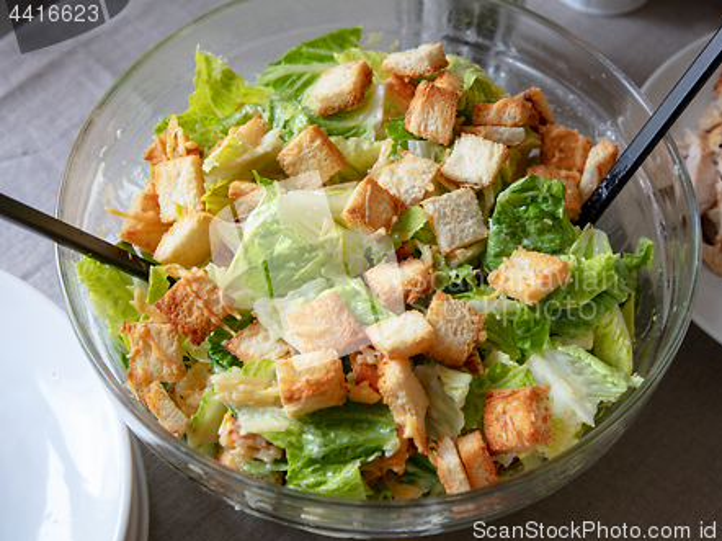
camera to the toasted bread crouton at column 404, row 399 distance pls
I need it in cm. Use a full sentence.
From the lens, the toasted bread crouton at column 404, row 399 is about 31.8 centimeters away.

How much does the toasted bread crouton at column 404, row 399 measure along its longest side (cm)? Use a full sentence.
The object referred to as the toasted bread crouton at column 404, row 399 is roughly 3.7 centimeters long.

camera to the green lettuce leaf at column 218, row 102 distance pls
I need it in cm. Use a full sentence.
Along the camera's viewing axis, the green lettuce leaf at column 218, row 102 is 40.5 centimeters out.

